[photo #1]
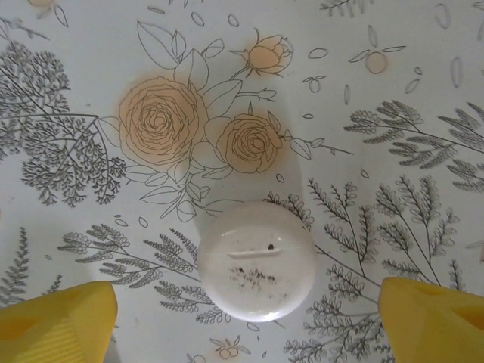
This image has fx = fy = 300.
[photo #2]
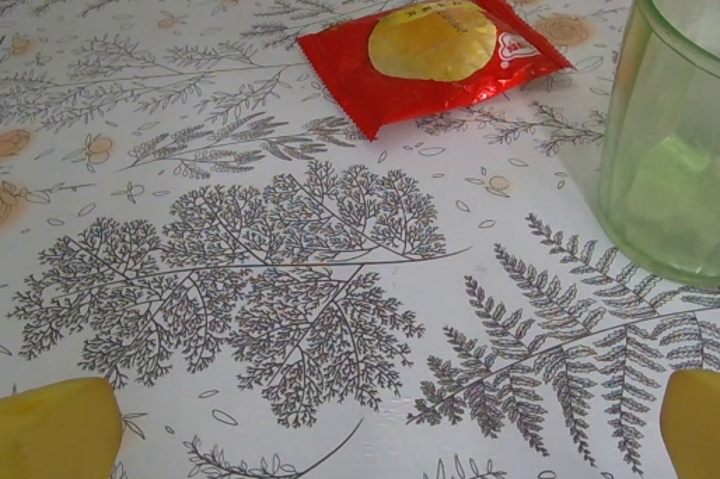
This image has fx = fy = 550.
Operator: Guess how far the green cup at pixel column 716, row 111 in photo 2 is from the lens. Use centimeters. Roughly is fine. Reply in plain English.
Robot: Around 13 centimetres.
